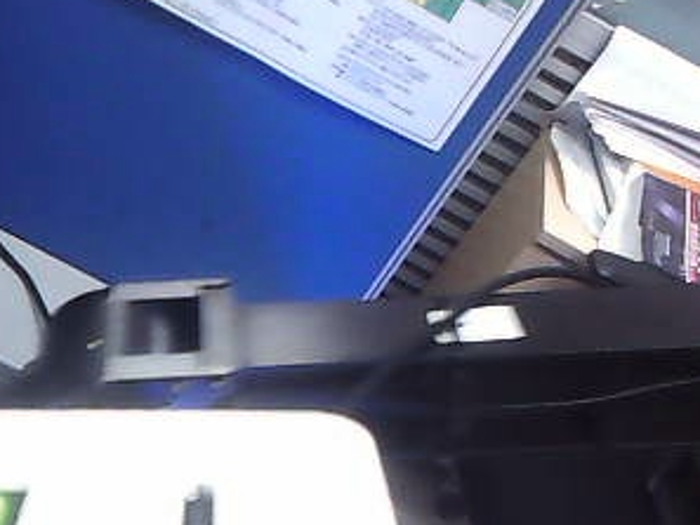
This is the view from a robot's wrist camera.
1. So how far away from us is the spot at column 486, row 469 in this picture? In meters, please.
1.487
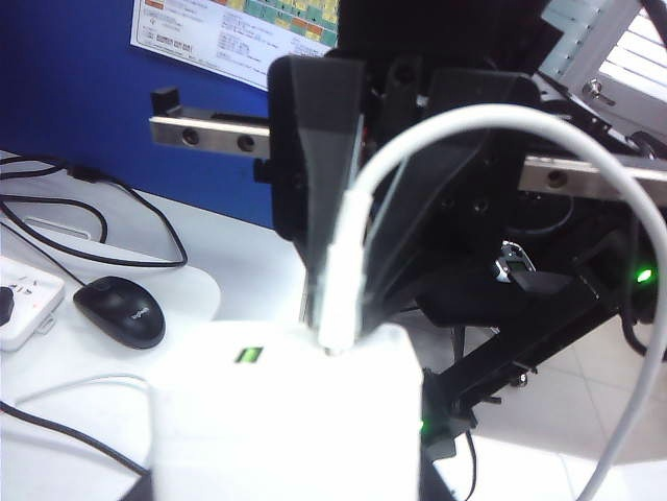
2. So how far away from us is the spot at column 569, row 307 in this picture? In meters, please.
0.450
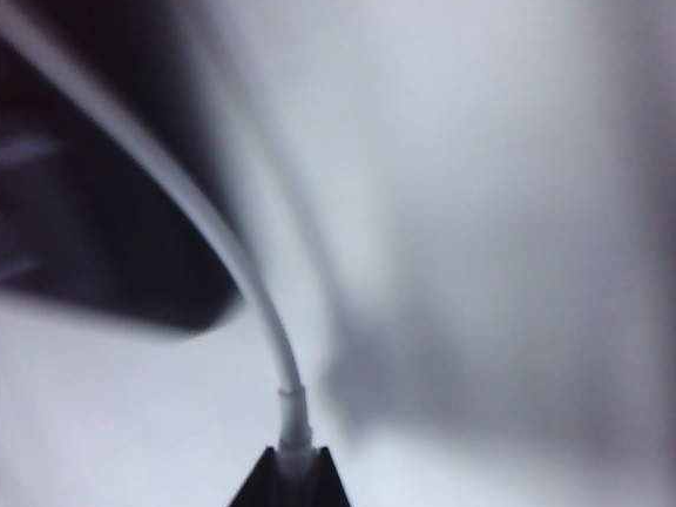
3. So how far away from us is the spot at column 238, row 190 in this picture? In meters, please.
0.101
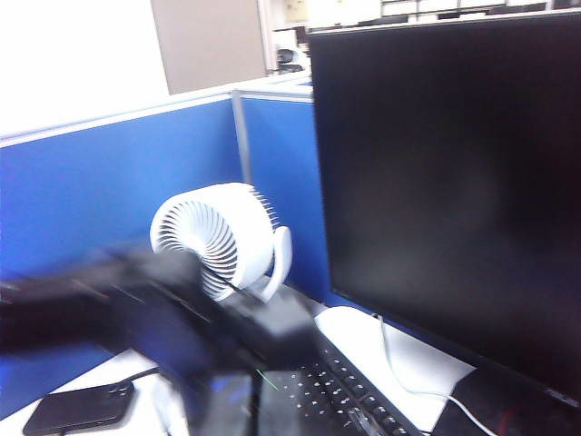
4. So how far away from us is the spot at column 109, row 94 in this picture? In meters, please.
1.924
